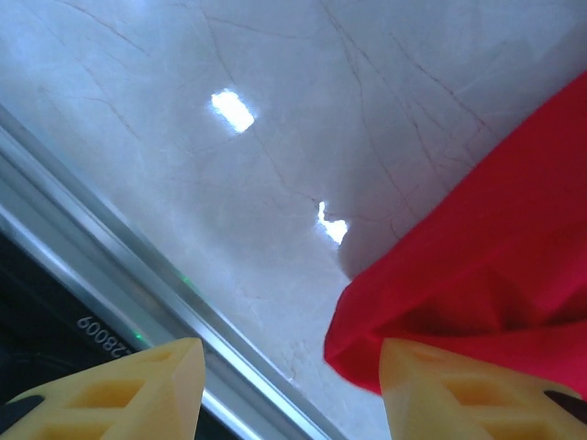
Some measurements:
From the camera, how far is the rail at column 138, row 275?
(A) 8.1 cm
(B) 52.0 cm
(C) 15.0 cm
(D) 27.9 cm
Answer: C
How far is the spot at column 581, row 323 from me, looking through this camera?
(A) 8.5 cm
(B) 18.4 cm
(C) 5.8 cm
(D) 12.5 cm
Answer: A
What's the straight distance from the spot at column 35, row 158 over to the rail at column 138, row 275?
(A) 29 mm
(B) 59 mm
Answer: B
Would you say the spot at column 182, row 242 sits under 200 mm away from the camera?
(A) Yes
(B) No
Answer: A
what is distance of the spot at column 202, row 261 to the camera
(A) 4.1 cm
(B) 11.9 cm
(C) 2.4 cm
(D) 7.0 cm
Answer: B
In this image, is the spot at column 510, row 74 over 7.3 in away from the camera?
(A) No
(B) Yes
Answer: A
